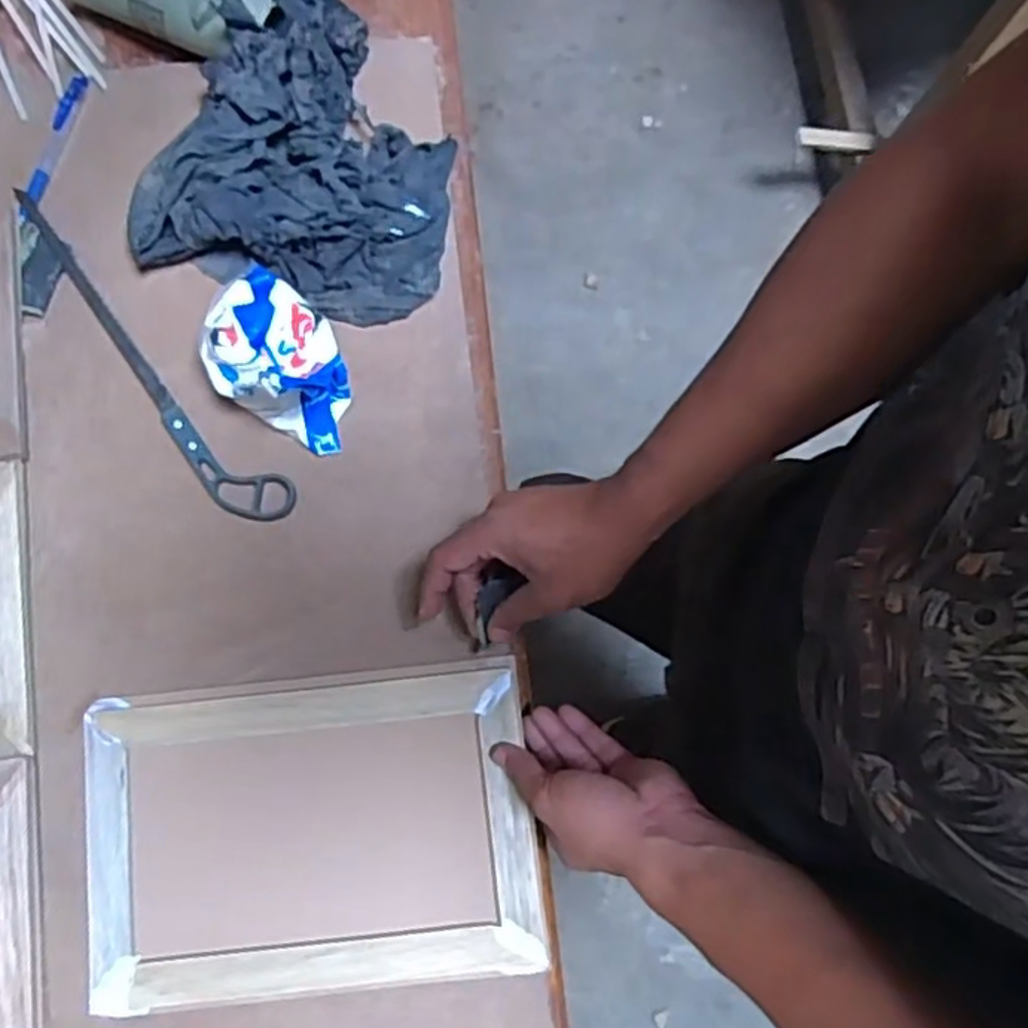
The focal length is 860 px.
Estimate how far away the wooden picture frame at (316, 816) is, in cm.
57.7
